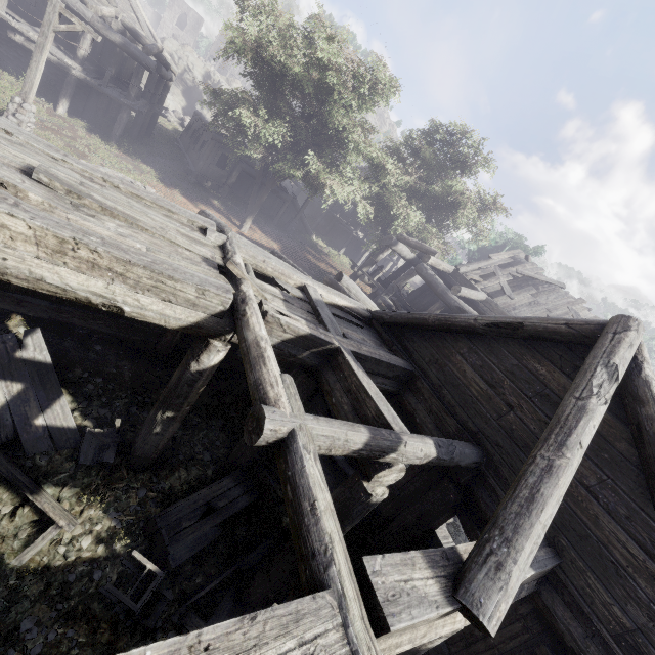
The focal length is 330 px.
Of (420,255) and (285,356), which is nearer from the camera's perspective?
(285,356)

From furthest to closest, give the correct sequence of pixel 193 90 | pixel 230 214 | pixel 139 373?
1. pixel 193 90
2. pixel 230 214
3. pixel 139 373

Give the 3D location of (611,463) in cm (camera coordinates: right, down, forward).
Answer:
(416, 199, 480)

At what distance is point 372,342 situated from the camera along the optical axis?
790 centimetres

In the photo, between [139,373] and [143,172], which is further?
[143,172]

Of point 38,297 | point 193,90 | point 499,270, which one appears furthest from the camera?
point 193,90

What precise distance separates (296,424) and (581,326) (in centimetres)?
503

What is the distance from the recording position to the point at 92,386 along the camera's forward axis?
6797 millimetres

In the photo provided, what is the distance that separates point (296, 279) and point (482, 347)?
4265 millimetres

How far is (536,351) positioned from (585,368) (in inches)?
63.4

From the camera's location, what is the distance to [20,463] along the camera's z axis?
5.43m

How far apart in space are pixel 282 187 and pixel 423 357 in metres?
21.0

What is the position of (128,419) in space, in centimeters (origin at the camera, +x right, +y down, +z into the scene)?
(-419, 193, 689)

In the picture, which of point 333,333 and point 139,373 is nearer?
point 333,333

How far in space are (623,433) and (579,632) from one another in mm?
2807

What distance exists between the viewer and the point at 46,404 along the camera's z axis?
5871mm

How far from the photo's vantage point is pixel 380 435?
13.9ft

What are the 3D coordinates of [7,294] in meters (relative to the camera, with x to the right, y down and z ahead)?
(-5.97, -0.62, 6.11)

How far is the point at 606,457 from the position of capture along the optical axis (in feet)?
15.9

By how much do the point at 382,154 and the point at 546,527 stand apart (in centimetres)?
1743

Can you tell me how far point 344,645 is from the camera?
84.0 inches

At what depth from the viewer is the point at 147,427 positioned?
5945 millimetres

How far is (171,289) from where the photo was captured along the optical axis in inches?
171
